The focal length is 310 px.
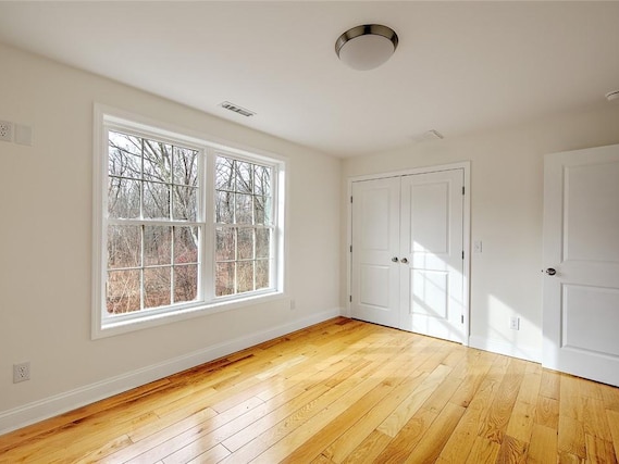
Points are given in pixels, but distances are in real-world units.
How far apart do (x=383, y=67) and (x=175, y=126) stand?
5.91ft

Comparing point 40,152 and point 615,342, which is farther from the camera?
point 615,342

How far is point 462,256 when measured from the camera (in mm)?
3542

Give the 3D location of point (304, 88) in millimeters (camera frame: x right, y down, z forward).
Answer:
(-43, -1138, 2449)

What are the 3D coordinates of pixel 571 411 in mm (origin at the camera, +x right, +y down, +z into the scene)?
(1869, 1280, 2207)

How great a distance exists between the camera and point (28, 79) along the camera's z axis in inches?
78.5

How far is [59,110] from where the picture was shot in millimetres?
2122

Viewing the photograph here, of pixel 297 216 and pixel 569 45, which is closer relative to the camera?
pixel 569 45

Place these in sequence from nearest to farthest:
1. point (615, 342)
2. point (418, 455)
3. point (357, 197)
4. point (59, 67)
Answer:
point (418, 455) → point (59, 67) → point (615, 342) → point (357, 197)

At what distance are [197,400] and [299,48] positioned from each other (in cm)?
254

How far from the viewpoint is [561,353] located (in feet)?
9.27

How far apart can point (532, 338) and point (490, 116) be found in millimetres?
2239

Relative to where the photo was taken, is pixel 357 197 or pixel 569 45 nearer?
pixel 569 45

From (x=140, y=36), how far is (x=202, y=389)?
249cm

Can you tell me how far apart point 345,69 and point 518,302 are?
2.86 meters

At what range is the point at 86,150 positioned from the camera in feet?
7.36

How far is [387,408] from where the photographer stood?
2.23 metres

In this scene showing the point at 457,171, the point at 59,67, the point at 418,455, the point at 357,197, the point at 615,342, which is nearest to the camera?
the point at 418,455

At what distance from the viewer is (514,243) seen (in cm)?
322

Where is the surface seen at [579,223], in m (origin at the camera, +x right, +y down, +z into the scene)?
(2.39, -0.08, 2.75)

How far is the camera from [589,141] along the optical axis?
2843 mm

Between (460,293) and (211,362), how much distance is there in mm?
2803

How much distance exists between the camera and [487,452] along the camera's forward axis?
1.78 metres
